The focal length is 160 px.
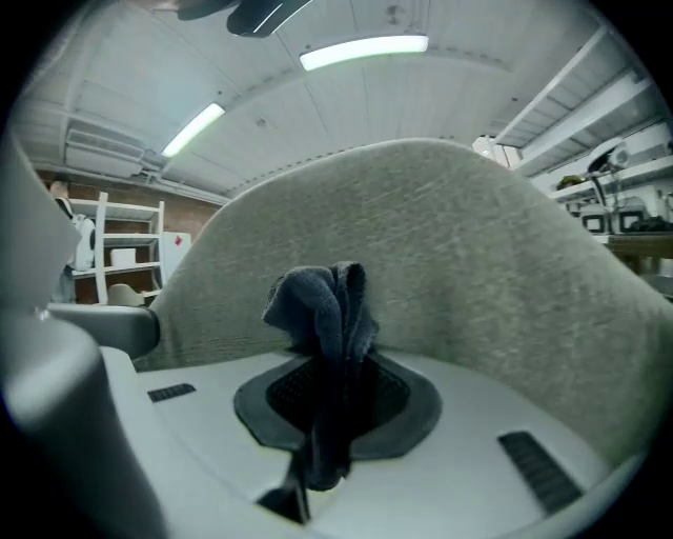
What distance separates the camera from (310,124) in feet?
6.830

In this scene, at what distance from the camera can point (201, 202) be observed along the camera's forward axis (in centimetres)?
295.9

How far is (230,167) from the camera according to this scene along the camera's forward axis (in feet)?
8.864

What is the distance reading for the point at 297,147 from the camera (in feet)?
8.604

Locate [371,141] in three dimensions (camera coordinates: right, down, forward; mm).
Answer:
(621, -2466, 2689)

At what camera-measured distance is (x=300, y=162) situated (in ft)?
10.360

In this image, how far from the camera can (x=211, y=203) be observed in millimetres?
3261

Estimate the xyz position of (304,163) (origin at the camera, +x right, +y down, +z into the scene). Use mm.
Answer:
(-822, -2276, 3189)

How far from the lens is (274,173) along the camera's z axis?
3.327 meters

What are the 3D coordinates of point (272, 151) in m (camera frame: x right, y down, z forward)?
(-1.321, -2.204, 2.561)

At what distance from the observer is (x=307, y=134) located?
2294 mm

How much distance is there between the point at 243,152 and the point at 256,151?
0.244 m

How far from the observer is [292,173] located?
0.141 metres
